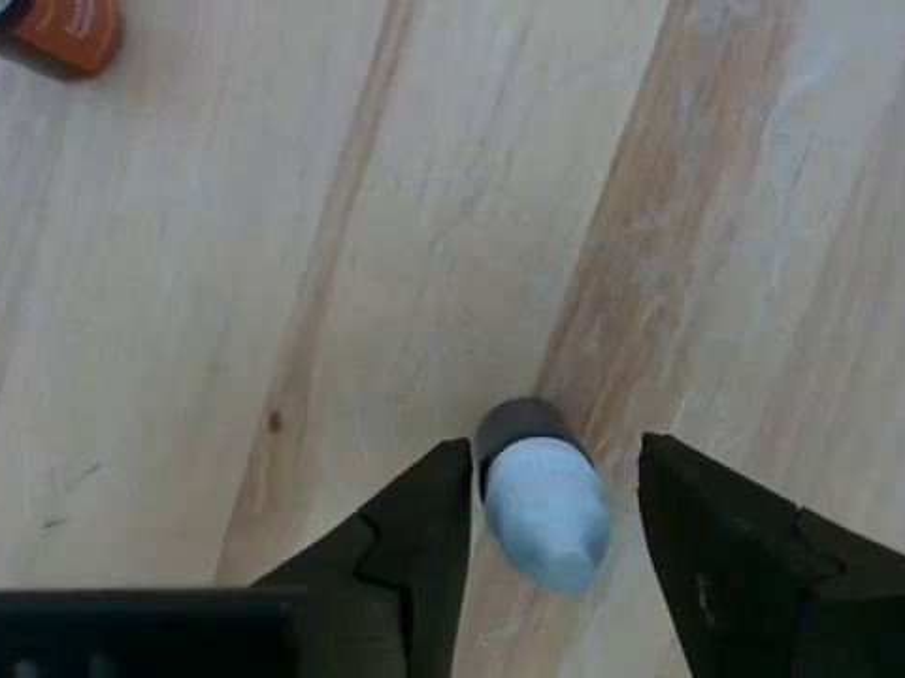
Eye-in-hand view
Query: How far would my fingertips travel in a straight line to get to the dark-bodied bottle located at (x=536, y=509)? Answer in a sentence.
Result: Distance from the claw tips to the dark-bodied bottle located at (x=536, y=509) is estimated at 2.5 centimeters.
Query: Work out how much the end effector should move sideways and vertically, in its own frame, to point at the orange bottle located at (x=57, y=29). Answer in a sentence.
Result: In the gripper's own frame, pointing the fingers straight at the orange bottle located at (x=57, y=29) calls for a shift of 7.7 centimeters left and 6.9 centimeters up.
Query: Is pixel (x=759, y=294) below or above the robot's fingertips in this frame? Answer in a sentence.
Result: In the frame, pixel (x=759, y=294) is above the robot's fingertips.
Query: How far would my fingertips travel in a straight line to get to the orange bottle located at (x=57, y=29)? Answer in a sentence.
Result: Distance from the claw tips to the orange bottle located at (x=57, y=29) is estimated at 10.3 centimeters.
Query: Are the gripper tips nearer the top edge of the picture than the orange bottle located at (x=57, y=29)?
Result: No.
